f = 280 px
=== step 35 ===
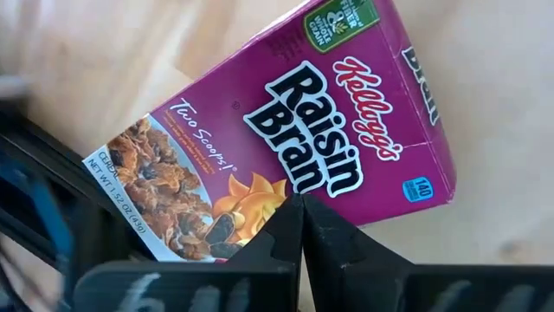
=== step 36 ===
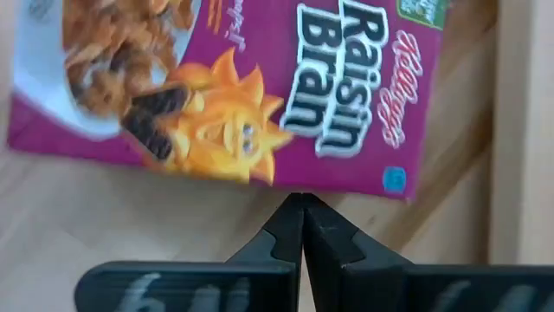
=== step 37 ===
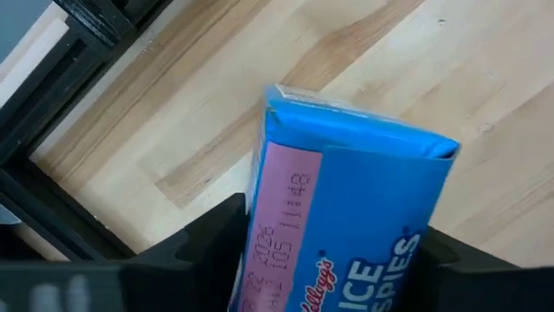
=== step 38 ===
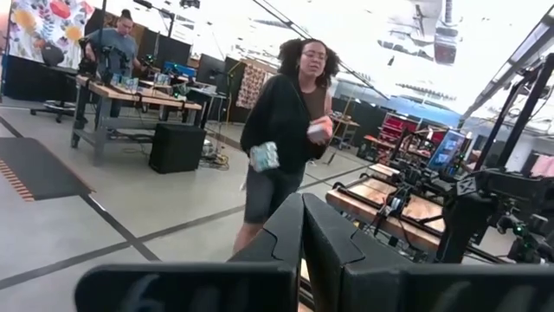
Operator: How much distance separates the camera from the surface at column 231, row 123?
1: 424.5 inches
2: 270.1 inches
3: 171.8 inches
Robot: 2
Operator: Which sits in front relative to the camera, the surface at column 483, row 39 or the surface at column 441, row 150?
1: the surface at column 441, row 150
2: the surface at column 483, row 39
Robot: 1
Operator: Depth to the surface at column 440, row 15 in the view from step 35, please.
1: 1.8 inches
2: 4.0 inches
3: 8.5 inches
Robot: 2
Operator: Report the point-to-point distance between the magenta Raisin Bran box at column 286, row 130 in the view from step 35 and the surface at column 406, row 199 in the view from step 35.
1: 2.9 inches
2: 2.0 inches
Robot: 2
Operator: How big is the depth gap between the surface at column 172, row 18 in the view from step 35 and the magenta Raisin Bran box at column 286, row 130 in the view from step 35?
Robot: 0.9 inches
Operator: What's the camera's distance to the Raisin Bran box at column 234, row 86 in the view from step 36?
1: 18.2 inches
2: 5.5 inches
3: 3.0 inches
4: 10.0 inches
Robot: 3
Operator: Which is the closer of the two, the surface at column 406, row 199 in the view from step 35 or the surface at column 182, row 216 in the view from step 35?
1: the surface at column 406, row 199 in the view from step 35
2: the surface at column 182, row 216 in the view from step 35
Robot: 1
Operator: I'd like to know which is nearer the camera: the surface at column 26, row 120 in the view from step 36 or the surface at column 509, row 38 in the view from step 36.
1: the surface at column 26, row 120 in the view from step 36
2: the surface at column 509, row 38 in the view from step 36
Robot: 1
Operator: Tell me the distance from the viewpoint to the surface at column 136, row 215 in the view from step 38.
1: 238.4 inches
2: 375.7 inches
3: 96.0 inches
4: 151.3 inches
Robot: 3
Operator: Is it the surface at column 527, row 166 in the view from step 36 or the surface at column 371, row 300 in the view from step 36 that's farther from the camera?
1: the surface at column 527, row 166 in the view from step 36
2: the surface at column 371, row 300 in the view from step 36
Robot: 1
